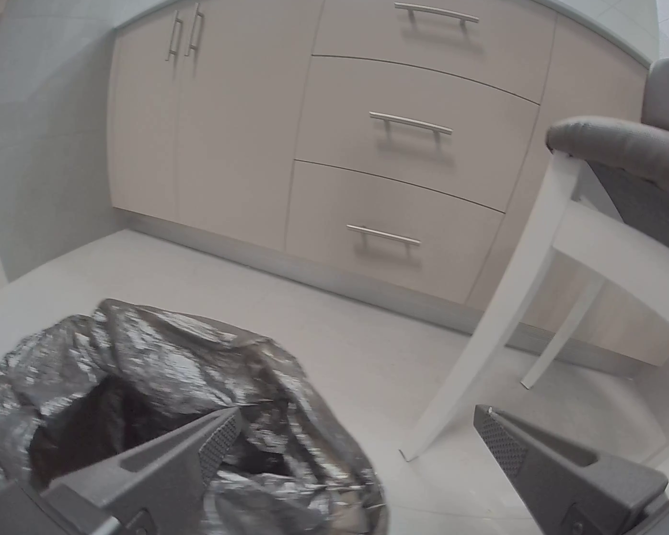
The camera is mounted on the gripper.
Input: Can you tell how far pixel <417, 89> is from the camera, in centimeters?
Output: Somewhere near 38.9 cm.
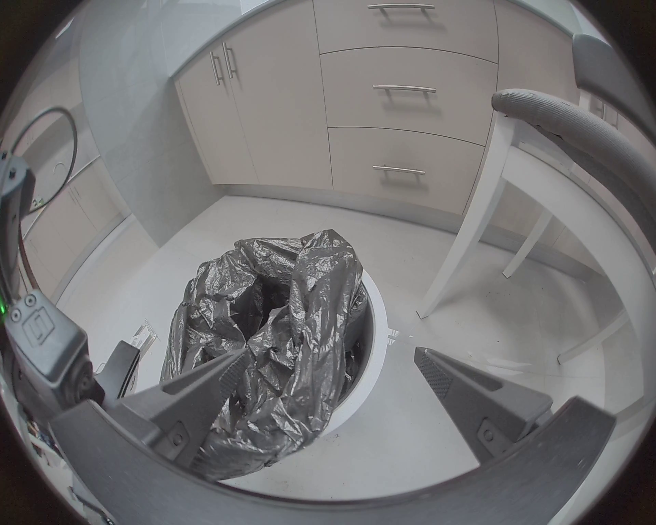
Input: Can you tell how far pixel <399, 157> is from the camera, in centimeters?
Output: Somewhere near 44.9 cm.
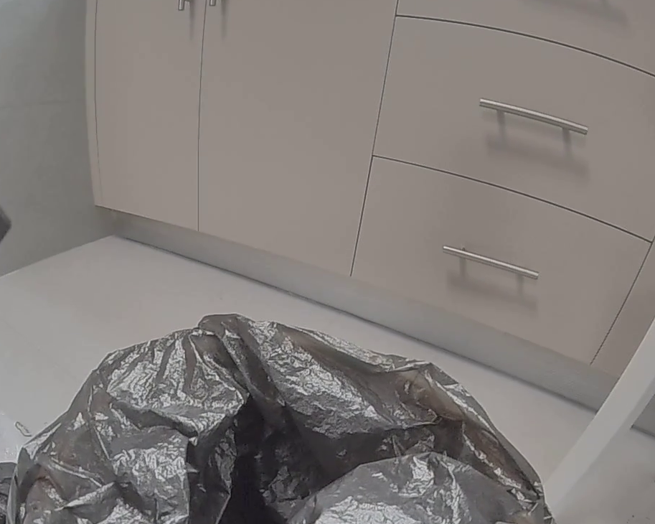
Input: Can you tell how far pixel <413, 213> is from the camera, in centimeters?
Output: Somewhere near 61.3 cm.
